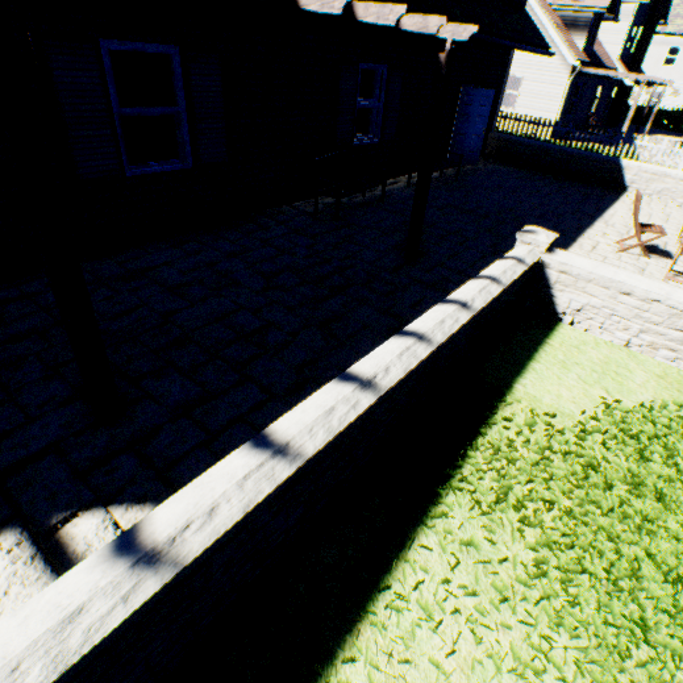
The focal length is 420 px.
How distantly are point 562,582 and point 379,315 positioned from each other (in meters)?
3.35

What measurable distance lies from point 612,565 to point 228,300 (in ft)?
15.3

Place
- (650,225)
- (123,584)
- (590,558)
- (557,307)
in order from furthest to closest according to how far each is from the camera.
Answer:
(650,225) → (557,307) → (590,558) → (123,584)

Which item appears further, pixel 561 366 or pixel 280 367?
pixel 561 366

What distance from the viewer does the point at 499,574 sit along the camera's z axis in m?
2.96

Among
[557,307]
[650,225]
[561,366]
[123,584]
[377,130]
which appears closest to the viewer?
[123,584]

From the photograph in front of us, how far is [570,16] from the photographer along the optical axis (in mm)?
18599

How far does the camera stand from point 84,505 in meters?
3.09

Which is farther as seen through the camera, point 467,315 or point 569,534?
point 467,315

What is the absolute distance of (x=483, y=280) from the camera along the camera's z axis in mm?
4492

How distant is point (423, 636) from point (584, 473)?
196 cm

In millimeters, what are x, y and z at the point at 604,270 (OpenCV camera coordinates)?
(3365, -917, 5087)

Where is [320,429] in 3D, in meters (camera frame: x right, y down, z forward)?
(-0.12, 0.54, 2.68)

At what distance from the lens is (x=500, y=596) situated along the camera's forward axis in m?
2.85

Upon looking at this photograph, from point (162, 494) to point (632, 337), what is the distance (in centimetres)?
552

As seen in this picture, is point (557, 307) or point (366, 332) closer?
point (366, 332)

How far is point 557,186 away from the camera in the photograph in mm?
12073

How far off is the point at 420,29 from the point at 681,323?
4.56 m

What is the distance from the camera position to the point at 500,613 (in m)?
2.75

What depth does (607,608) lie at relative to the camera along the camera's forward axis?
110 inches

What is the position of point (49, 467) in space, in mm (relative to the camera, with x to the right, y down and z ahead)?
(-2127, 914, 3318)

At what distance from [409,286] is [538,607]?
4.18 meters

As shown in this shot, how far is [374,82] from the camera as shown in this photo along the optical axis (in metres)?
9.30
